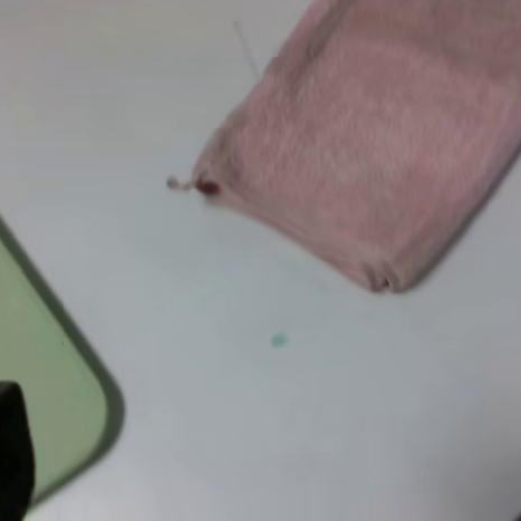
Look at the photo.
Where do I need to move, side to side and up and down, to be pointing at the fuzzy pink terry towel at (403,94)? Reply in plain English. To face the fuzzy pink terry towel head-on, the hand should translate 7.4cm to the right and 0.3cm up.
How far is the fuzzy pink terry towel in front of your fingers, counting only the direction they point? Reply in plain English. The forward offset of the fuzzy pink terry towel from the gripper's fingertips along the gripper's pointing direction is 32.9cm.
